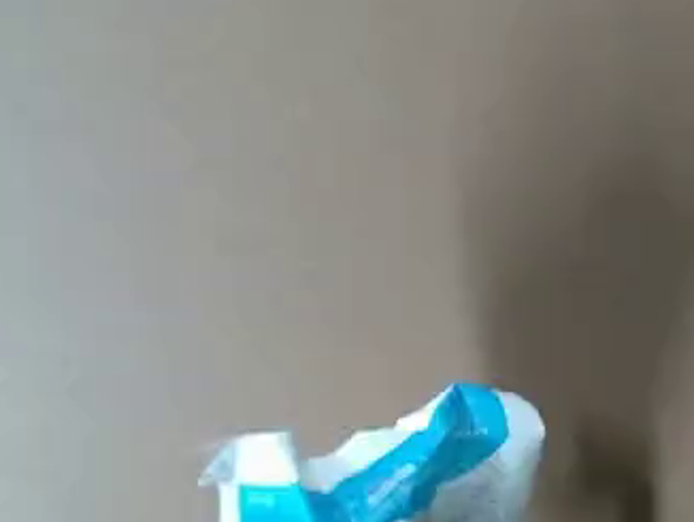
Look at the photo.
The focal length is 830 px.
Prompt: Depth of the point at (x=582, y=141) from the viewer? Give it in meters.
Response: 0.183 m.

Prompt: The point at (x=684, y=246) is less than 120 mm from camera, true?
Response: Nope.

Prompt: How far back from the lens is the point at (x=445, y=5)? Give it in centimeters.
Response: 17.8 cm.

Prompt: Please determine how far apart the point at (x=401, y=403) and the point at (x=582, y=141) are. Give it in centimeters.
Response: 7.4 cm.

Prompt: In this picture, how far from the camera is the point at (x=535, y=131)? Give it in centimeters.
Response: 18.3 cm.

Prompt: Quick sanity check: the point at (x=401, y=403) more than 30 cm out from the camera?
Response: Nope.

